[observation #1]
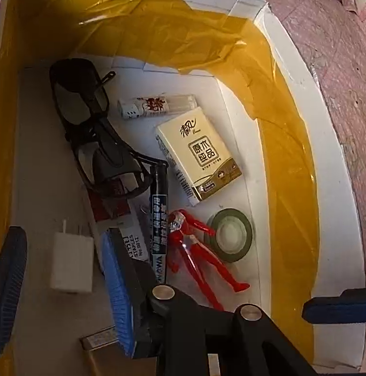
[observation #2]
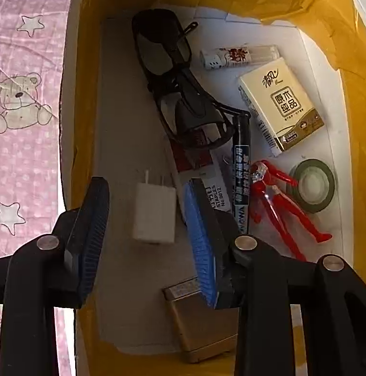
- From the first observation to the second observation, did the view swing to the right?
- No
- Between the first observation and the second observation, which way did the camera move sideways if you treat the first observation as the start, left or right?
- Left
